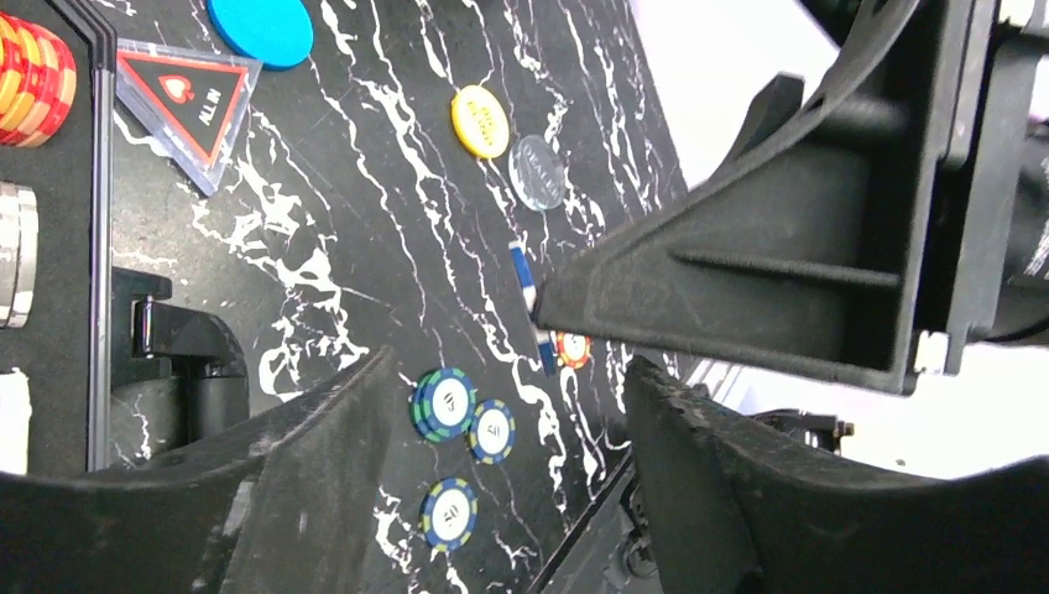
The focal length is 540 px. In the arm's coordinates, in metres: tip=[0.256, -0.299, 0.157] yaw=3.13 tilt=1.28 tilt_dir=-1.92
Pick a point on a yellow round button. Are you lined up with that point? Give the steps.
Yellow round button: pixel (479, 116)
Going straight down, the gripper lands at: (271, 392)
Gap right in the image ≈ 0.117 m
Gap up in the image ≈ 0.195 m
Image right, in the arm's axes = (cos(yaw), sin(yaw)) = (cos(3.13), sin(3.13)) = (-1.000, 0.012)
Image up, in the arm's axes = (-sin(yaw), cos(yaw)) = (-0.012, -1.000)
Move = gap right · image right + gap up · image up = 0.117 · (-1.000, 0.012) + 0.195 · (-0.012, -1.000) = (-0.119, -0.194) m
Goal = tip + move = (0.256, -0.299) + (-0.119, -0.194) = (0.137, -0.493) m
Length of the move = √((-0.119)² + (-0.194)²) = 0.228 m
Lined up (within 0.02 m)? 0.228 ≥ 0.02, so no
